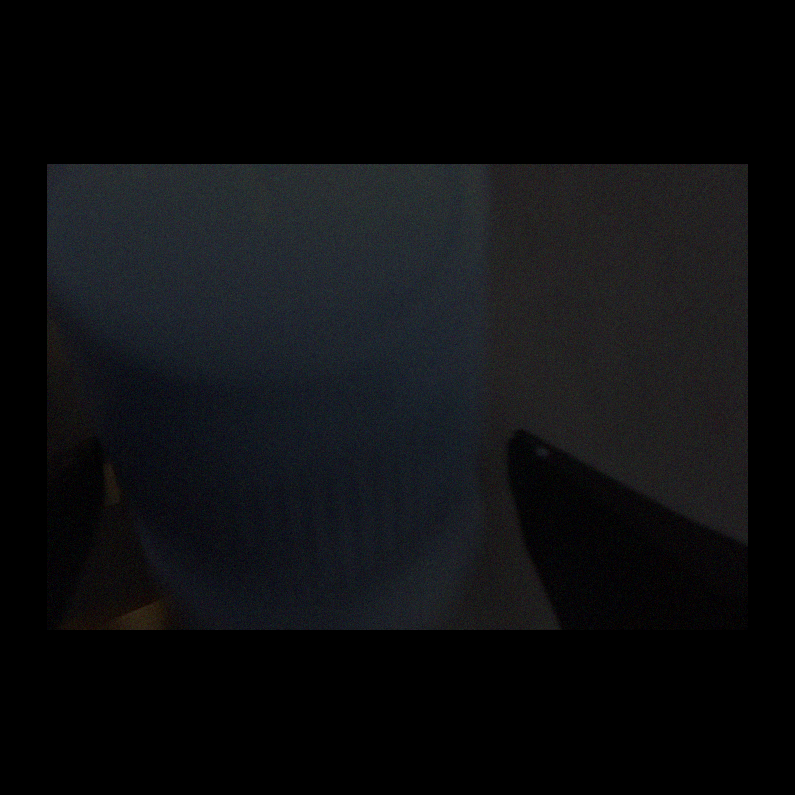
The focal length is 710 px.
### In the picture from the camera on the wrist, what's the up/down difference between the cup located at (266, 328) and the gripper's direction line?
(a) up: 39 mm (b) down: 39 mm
(a)

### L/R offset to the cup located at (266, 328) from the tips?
Left: 5 mm

